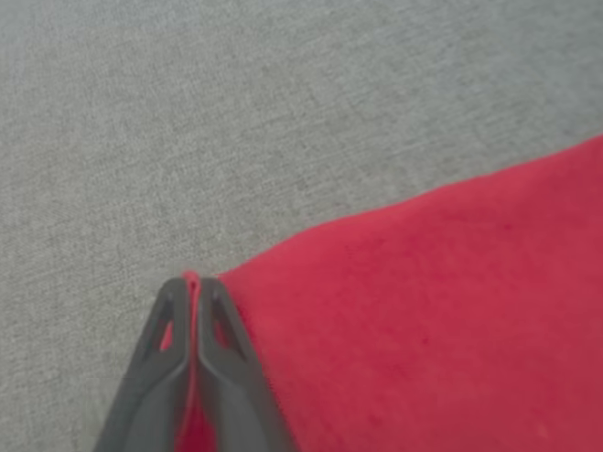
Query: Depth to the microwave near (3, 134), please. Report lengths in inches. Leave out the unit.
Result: not in this picture
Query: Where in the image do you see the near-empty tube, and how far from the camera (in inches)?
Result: no near-empty tube in this image
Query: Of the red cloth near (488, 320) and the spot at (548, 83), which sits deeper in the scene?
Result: spot at (548, 83)
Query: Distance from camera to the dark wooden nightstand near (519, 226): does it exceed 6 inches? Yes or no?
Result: not in the image
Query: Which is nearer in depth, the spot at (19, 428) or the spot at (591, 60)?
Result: spot at (19, 428)
